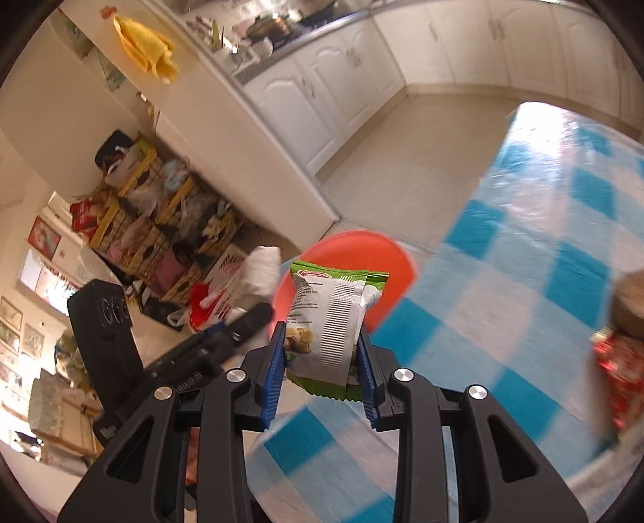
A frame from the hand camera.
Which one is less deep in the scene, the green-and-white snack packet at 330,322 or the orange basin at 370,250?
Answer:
the green-and-white snack packet
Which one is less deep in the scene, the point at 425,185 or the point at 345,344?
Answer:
the point at 345,344
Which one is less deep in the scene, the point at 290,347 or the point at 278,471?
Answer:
the point at 290,347
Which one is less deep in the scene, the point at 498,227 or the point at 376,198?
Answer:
the point at 498,227
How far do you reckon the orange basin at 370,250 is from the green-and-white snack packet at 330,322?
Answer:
252 mm
